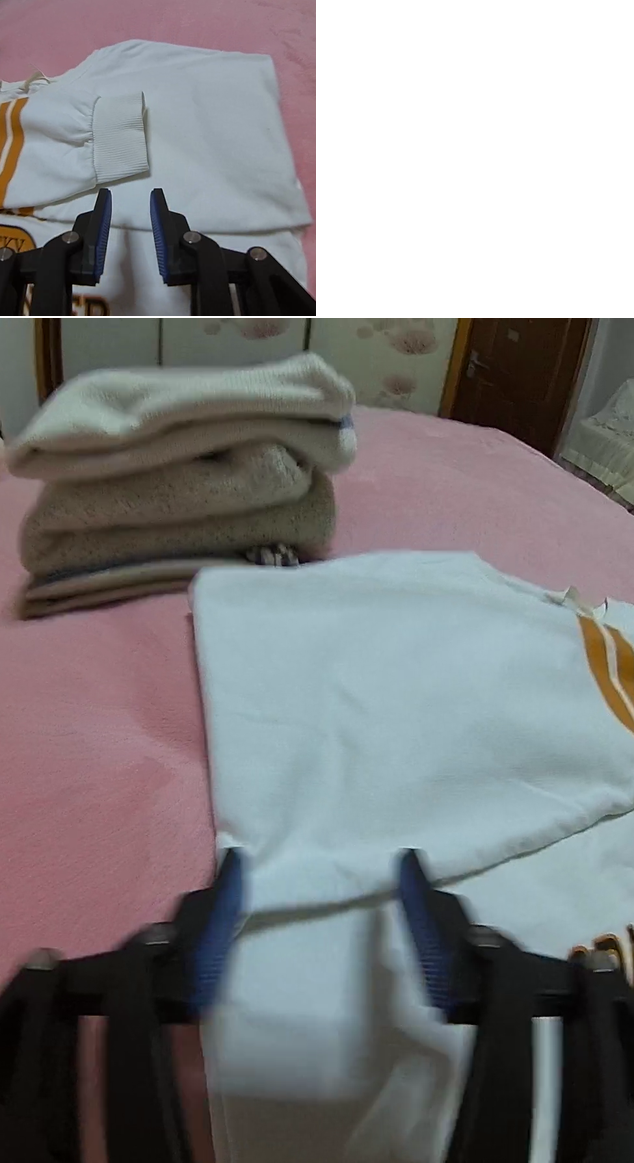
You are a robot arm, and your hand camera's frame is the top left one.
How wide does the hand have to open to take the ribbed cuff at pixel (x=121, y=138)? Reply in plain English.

For the ribbed cuff at pixel (x=121, y=138), the width is 4.6 centimeters.

